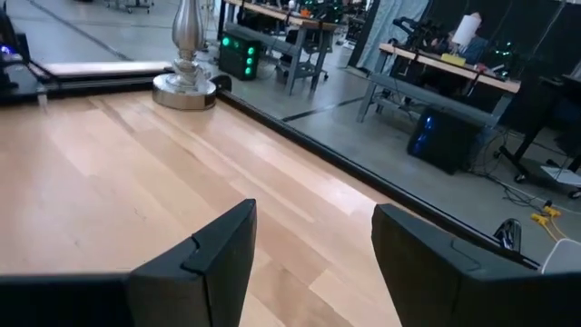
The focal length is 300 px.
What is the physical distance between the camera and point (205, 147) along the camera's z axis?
0.487m

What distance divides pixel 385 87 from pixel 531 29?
8.586ft

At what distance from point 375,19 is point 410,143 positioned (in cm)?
337.8

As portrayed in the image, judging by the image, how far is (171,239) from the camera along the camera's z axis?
31.4cm

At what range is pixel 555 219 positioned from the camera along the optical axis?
93.40 inches

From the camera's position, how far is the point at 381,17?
5206 millimetres

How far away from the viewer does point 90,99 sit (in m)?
0.541

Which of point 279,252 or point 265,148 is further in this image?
point 265,148

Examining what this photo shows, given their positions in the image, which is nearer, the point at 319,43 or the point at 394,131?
the point at 394,131

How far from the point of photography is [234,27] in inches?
141.01

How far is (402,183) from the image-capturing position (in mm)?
2334

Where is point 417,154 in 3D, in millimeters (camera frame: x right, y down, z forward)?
(1240, -61, 2849)

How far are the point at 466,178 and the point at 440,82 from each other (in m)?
0.962

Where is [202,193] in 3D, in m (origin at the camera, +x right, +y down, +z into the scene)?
(-0.113, 0.043, 0.387)

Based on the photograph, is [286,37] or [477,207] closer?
[477,207]

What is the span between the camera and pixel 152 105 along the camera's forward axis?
57.4cm

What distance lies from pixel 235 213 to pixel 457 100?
312.0 cm
